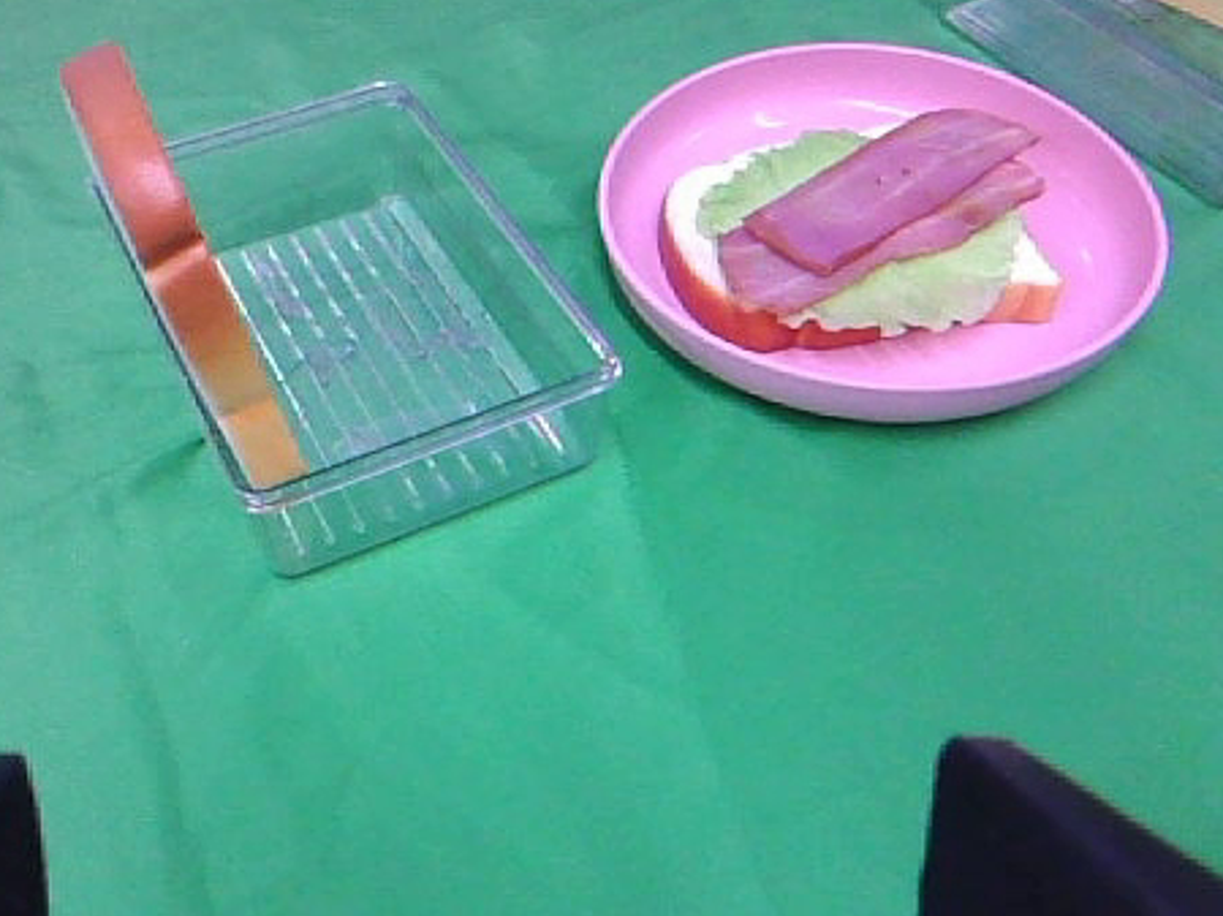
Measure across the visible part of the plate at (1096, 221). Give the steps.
Physical size ~ 20.7 cm
Opposite edges: (604, 232), (1167, 232)
Size in the image = 1167 - 604 = 563 px
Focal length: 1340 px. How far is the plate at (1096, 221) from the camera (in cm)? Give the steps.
Distance from the camera = focal length * physical size / size in the image = 1340 * 20.7 / 563 = 49.3 cm
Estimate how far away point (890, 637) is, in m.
0.42
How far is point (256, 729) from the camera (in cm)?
40.9
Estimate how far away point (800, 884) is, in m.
0.37
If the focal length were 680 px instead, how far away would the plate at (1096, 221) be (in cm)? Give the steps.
Distance from the camera = focal length * physical size / size in the image = 680 * 20.7 / 563 = 25.0 cm
